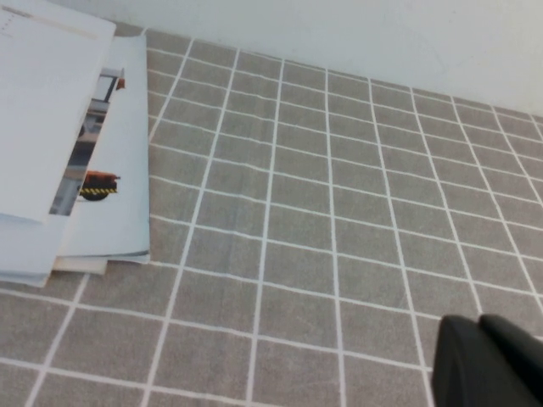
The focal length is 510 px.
Now determine: the spot at column 327, row 308 or the spot at column 139, row 37, which is farther from the camera?
(a) the spot at column 327, row 308 (b) the spot at column 139, row 37
(b) the spot at column 139, row 37
Of the two, the spot at column 257, row 26 and the spot at column 479, row 350, which is closest to the camera?
(a) the spot at column 479, row 350 (b) the spot at column 257, row 26
(a) the spot at column 479, row 350
What's the range from the camera to the spot at column 439, row 36?
(a) 541 mm (b) 267 mm
(a) 541 mm
Roughly how far is the spot at column 439, row 36 from the spot at column 327, row 308 in the actual scene?
(a) 635 mm (b) 361 mm
(b) 361 mm
Has the spot at column 258, row 324 got more than 500 mm of space between it and the camera?
(a) Yes (b) No
(b) No
Distance of the spot at column 68, row 175 from the lens?
(a) 198 mm (b) 119 mm (c) 331 mm (d) 552 mm
(c) 331 mm
